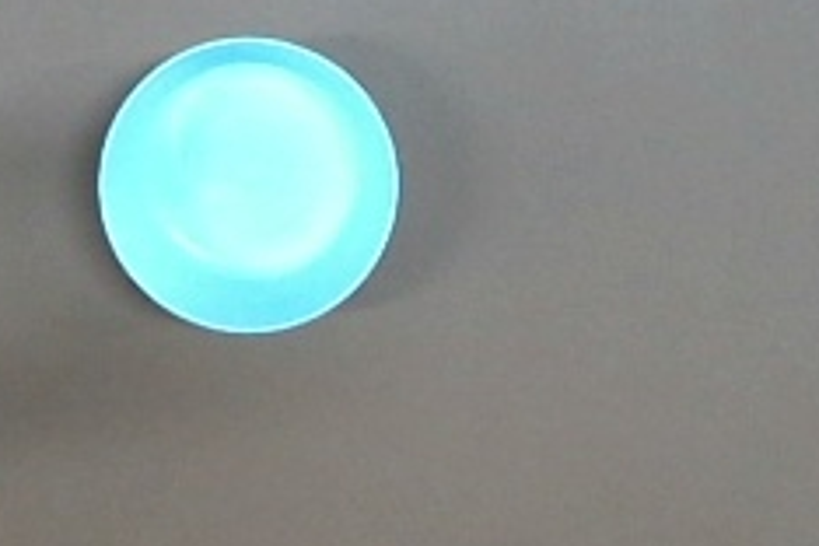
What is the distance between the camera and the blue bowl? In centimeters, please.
59
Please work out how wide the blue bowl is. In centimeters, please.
13
